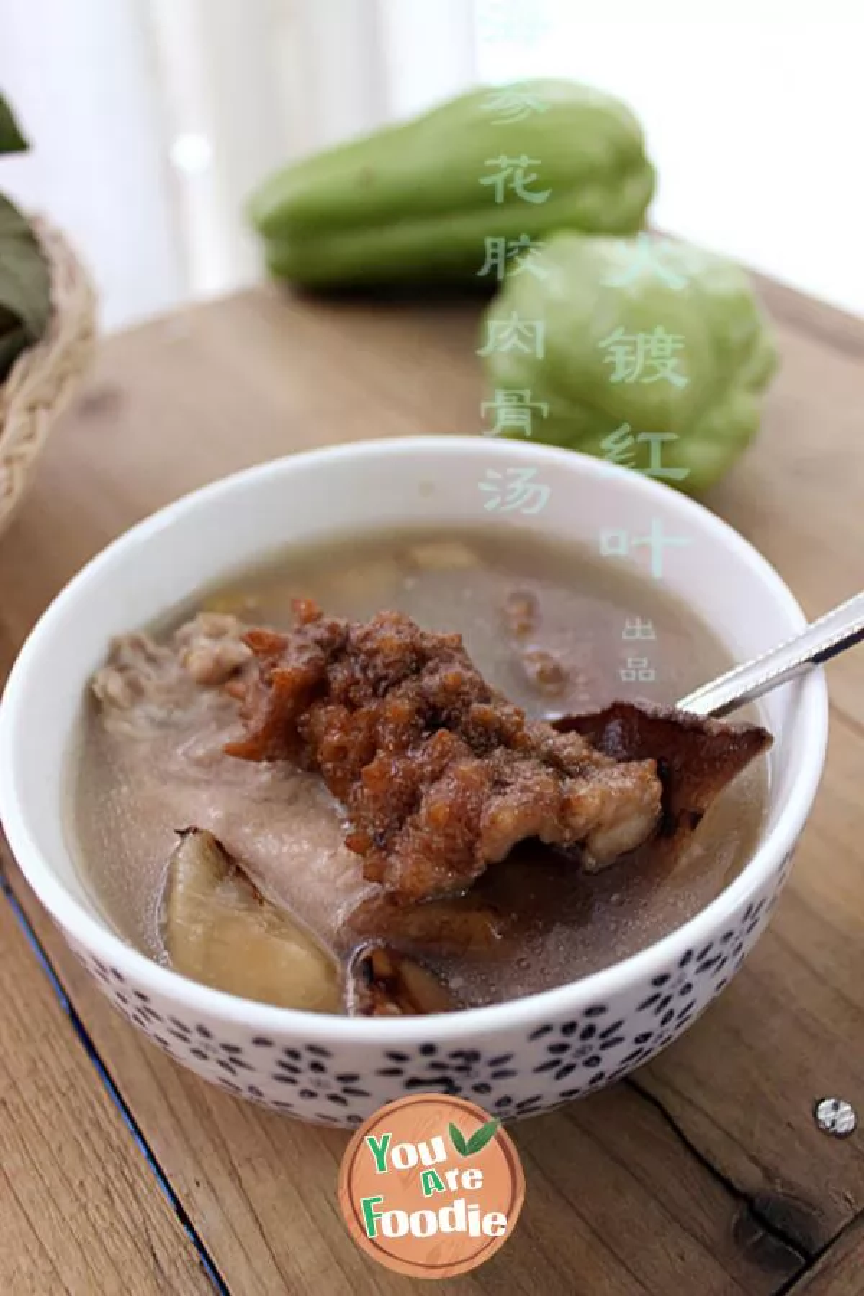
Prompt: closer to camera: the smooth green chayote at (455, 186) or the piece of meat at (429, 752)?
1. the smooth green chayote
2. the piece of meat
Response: 2. the piece of meat

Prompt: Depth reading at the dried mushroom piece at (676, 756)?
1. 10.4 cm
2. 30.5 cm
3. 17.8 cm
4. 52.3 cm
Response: 2. 30.5 cm

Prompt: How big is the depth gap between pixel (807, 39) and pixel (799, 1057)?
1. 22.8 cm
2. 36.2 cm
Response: 2. 36.2 cm

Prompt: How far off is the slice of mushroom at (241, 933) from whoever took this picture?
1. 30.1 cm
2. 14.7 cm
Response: 1. 30.1 cm

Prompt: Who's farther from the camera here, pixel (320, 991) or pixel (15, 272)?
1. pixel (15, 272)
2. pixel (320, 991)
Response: 1. pixel (15, 272)

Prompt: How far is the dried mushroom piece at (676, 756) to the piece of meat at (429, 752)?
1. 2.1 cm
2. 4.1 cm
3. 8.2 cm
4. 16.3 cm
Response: 2. 4.1 cm

